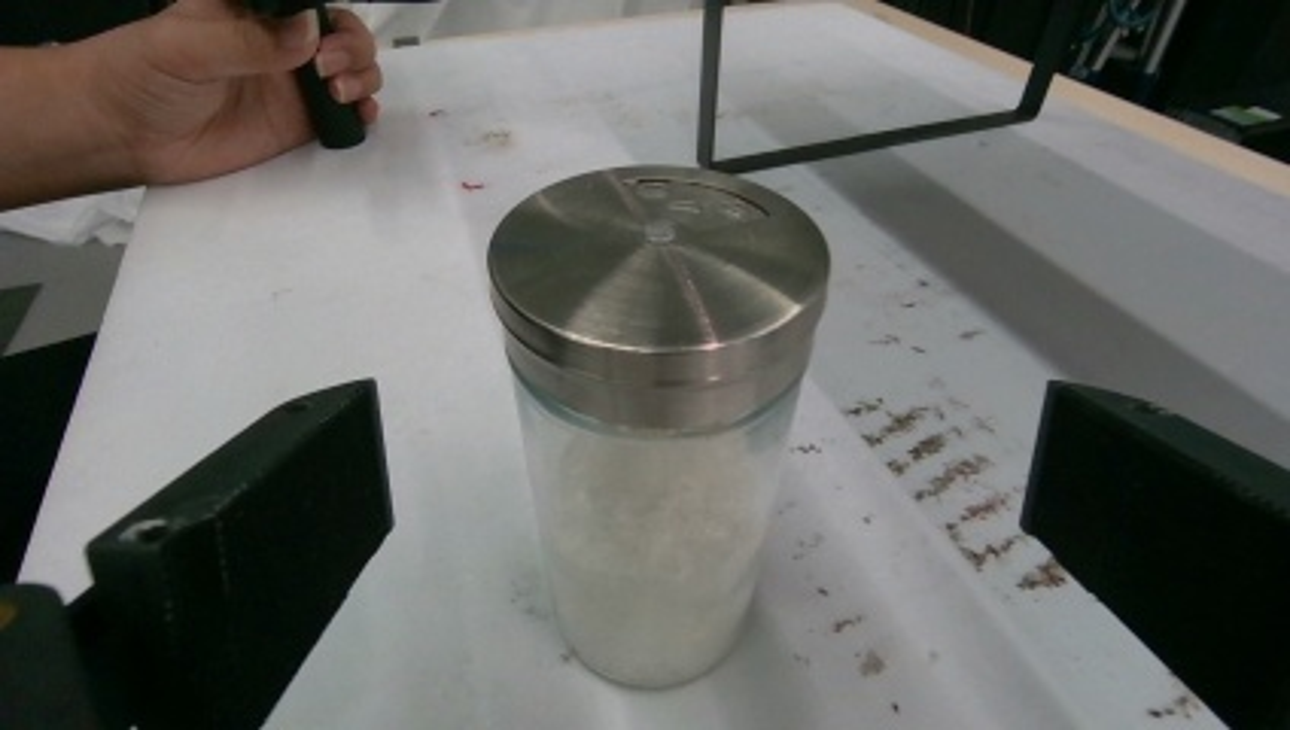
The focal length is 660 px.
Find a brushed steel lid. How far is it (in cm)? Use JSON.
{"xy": [661, 263], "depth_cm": 9.1}
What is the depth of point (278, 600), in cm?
6.8
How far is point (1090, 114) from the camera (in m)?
0.388
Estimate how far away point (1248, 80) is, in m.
1.821
